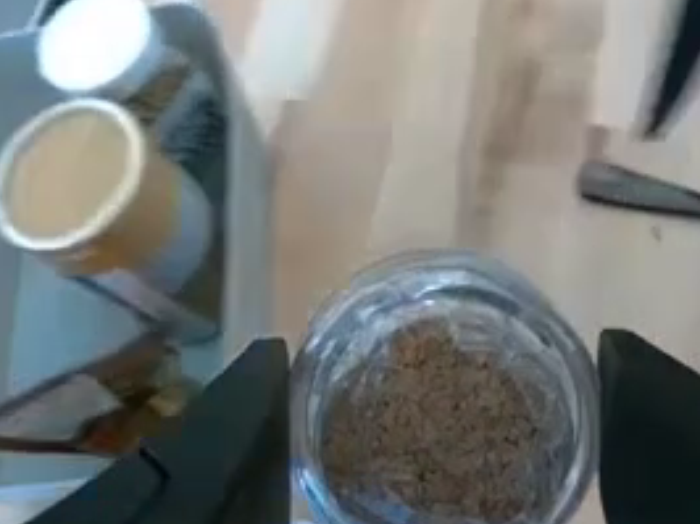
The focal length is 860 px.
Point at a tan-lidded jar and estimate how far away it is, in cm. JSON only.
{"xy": [96, 204], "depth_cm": 28.1}
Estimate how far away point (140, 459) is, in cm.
7.2
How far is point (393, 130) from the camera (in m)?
0.40
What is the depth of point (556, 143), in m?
0.38
